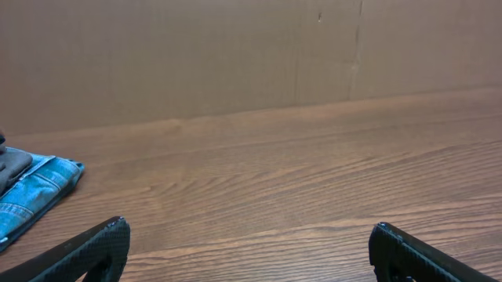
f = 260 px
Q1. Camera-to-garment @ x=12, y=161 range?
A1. 32.6 centimetres.

